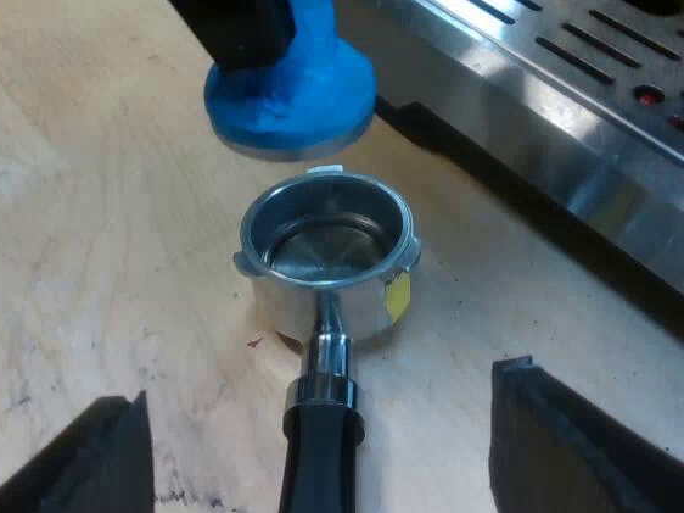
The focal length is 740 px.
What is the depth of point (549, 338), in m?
0.270
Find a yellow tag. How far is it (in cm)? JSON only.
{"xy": [398, 289], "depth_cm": 24.8}
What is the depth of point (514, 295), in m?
0.283
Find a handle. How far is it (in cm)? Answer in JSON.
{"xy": [325, 431], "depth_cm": 22.1}
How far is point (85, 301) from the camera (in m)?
0.288
